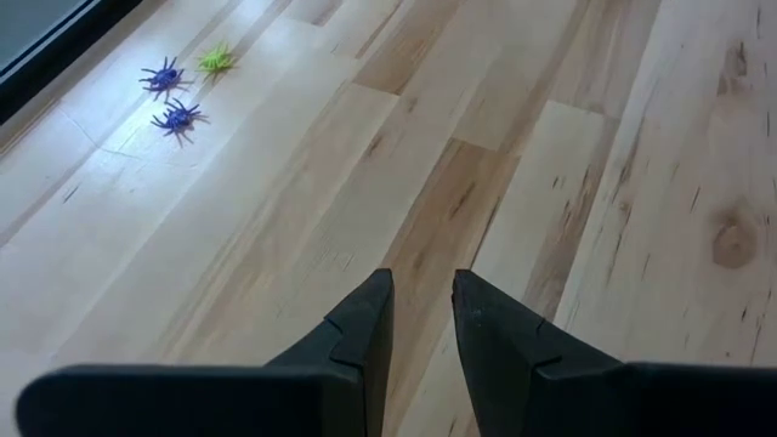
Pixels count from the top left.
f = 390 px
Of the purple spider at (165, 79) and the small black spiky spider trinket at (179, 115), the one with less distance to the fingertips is the small black spiky spider trinket.
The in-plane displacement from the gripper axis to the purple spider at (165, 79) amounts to 183mm left and 56mm up.
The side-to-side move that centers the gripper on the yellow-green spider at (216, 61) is 145mm left.
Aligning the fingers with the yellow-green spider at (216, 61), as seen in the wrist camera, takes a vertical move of 69mm up.
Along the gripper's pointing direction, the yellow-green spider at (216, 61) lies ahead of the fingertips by 228mm.
